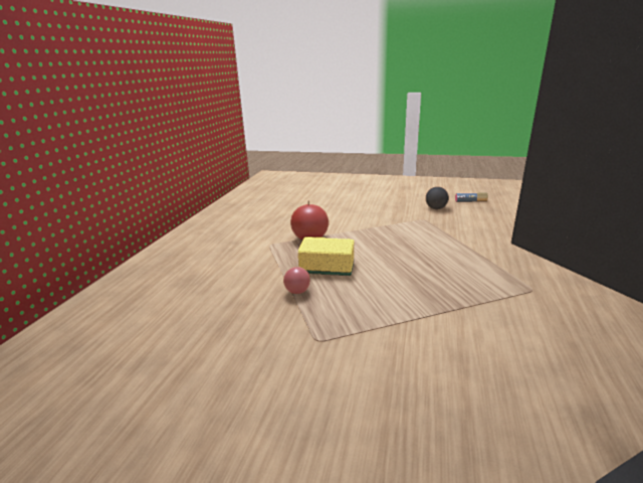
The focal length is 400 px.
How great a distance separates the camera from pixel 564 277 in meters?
0.613

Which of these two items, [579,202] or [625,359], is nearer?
[579,202]

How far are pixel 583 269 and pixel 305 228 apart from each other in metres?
0.458

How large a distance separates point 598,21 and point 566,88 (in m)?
0.049

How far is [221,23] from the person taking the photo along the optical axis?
1.058 m

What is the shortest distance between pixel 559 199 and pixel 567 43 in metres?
0.128

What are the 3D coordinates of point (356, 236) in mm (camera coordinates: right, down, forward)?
(67, -9, 772)

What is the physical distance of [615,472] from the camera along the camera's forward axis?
319 mm

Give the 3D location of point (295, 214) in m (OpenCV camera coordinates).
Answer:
(-0.047, -0.049, 0.733)

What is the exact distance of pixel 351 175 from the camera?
117.7cm

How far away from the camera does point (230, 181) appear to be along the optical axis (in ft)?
3.856

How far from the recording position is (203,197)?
103.8 centimetres

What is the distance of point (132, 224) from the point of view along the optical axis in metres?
0.791

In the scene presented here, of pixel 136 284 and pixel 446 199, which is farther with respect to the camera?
pixel 446 199

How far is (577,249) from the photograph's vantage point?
34.8 centimetres

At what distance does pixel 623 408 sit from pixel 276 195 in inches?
31.88

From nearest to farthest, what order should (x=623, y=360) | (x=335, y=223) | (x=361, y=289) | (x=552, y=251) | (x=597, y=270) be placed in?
1. (x=597, y=270)
2. (x=552, y=251)
3. (x=623, y=360)
4. (x=361, y=289)
5. (x=335, y=223)
